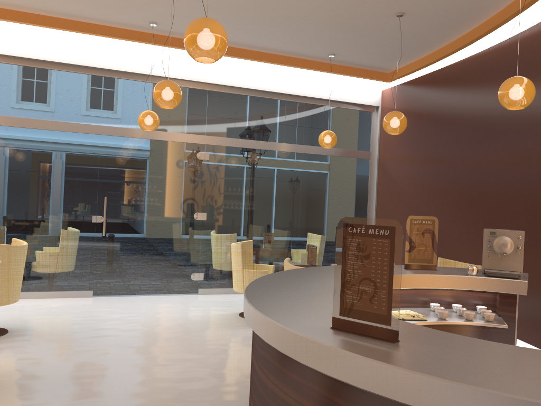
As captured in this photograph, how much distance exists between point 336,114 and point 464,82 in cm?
244

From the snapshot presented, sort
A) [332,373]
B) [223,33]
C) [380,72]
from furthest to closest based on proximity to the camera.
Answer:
1. [380,72]
2. [223,33]
3. [332,373]

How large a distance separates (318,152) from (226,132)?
1.74 meters

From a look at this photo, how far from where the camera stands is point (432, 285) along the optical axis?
3.36 m

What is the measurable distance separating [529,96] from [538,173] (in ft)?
5.37

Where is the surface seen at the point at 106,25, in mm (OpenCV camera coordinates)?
(-2344, -2541, 6695)

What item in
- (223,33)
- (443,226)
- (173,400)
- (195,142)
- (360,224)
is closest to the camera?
(360,224)

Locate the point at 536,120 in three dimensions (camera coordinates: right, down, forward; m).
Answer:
(3.06, -0.95, 5.39)

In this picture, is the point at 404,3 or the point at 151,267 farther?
the point at 151,267

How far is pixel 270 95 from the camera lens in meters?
8.16

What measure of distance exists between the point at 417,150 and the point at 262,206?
278 cm

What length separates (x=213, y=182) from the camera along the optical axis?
784 cm

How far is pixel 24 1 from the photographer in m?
6.00

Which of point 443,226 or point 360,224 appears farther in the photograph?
point 443,226

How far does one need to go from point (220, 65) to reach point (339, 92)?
225cm

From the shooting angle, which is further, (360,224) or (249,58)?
(249,58)

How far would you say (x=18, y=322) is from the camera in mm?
5614

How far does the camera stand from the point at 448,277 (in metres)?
3.37

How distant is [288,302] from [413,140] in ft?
20.9

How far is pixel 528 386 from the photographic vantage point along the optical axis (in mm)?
1233

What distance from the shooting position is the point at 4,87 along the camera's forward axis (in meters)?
6.74

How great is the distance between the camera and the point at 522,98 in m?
4.03

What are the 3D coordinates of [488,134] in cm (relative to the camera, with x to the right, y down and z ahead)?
(291, -92, 625)
